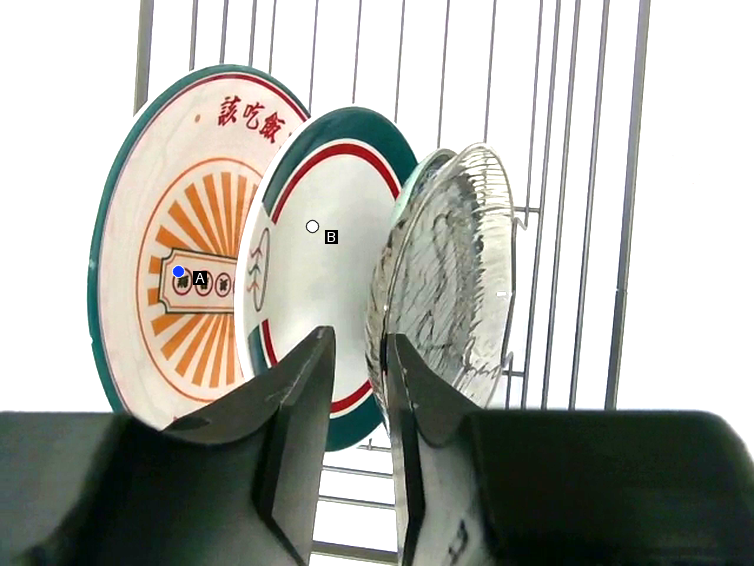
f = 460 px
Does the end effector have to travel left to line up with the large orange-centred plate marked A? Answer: yes
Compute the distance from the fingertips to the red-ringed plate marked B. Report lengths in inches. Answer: 3.5 inches
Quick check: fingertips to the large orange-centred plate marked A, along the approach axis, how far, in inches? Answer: 2.1 inches
